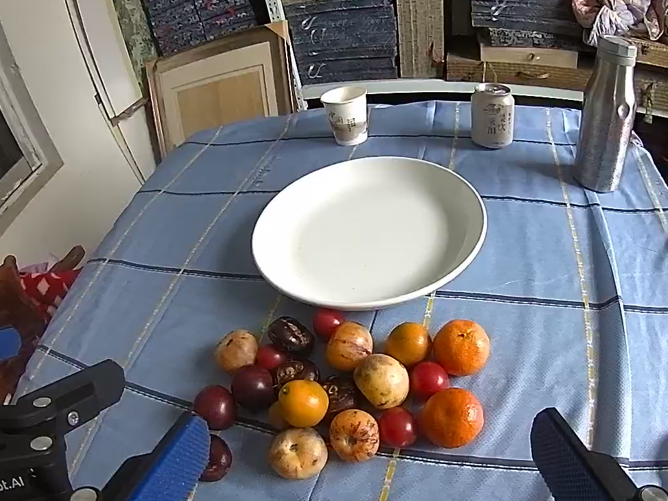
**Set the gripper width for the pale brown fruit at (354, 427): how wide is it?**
3.6 cm

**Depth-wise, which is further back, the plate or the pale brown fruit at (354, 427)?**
the plate

